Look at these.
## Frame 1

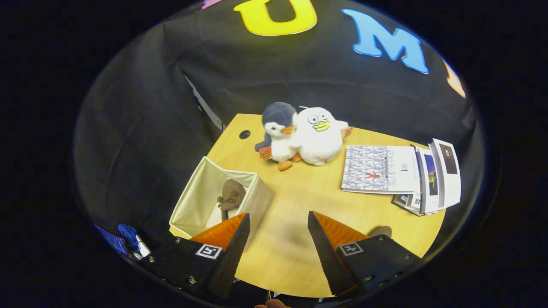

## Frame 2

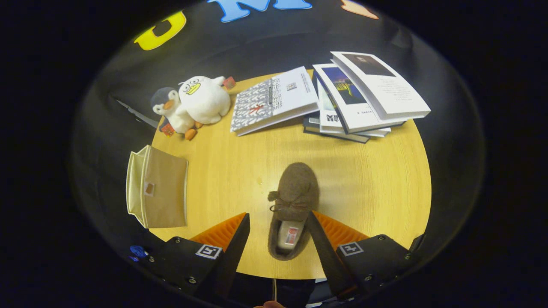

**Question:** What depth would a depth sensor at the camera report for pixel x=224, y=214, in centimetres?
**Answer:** 34 centimeters.

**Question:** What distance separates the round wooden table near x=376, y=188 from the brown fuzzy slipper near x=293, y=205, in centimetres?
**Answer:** 21 centimeters.

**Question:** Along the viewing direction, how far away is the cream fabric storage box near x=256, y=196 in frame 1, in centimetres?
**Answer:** 32 centimeters.

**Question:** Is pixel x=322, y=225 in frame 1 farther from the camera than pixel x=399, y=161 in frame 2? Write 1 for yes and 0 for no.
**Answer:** 0

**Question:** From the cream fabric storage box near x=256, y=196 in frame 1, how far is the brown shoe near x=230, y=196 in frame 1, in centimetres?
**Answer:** 16 centimeters.

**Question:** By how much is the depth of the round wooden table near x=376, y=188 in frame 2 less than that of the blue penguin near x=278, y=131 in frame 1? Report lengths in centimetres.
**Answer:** 9 centimeters.

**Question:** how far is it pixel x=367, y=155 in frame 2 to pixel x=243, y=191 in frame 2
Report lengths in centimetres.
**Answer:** 33 centimeters.

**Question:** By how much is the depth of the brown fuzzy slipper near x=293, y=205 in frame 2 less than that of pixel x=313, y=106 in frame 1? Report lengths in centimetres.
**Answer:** 37 centimeters.

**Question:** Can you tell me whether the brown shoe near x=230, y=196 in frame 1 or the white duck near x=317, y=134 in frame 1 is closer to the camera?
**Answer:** The white duck.

